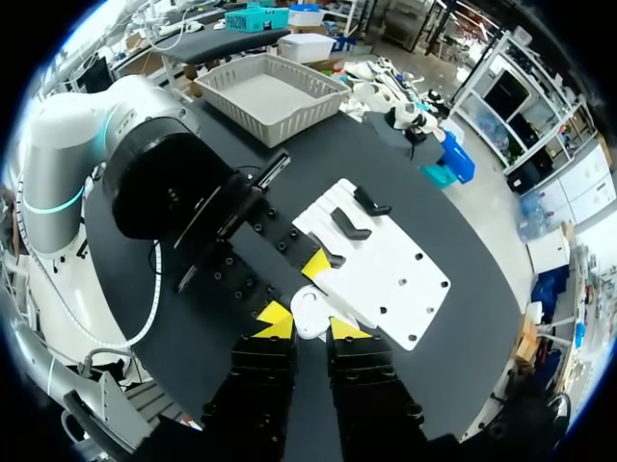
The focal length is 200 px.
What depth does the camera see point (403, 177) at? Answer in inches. Roughly 15.6 inches.
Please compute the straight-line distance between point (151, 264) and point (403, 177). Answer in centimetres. Estimated: 52.8 centimetres.
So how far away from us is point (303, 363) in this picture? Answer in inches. The depth is 10.6 inches.
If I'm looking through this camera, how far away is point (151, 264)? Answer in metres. It's about 0.274 metres away.
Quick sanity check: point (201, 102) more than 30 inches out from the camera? No
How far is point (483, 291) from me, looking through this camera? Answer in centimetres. Estimated at 34.3 centimetres.
